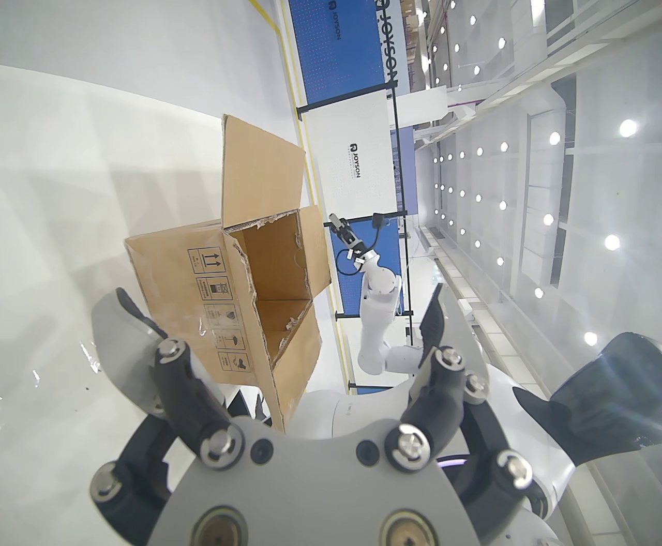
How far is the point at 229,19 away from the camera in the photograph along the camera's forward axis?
1.673 meters

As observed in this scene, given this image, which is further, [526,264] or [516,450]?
[526,264]

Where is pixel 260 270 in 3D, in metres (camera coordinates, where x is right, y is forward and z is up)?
(-0.143, 0.639, 0.019)

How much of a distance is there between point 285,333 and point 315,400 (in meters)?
0.301

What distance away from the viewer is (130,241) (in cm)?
32.9

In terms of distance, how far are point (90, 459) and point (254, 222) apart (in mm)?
358

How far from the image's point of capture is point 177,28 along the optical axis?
1.207 meters

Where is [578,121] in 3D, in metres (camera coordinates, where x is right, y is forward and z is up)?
(4.436, 3.735, 2.638)

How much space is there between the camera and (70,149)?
10.60 inches

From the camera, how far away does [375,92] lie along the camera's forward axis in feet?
8.657

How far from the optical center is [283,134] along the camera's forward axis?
2509 mm

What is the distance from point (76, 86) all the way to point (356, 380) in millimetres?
4478

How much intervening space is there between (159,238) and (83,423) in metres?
0.236

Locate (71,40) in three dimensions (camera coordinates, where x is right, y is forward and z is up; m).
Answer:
(-0.867, 0.738, 0.841)

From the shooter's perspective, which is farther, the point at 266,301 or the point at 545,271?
the point at 545,271

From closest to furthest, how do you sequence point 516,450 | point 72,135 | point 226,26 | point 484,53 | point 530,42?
point 72,135, point 516,450, point 226,26, point 530,42, point 484,53

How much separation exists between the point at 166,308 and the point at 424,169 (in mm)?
8306

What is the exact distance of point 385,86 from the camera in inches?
101.80

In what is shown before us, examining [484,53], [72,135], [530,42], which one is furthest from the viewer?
[484,53]

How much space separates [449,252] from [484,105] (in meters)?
3.691

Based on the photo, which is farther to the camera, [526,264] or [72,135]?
[526,264]

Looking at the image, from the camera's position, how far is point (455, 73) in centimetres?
558.4

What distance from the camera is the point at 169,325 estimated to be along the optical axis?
358 mm
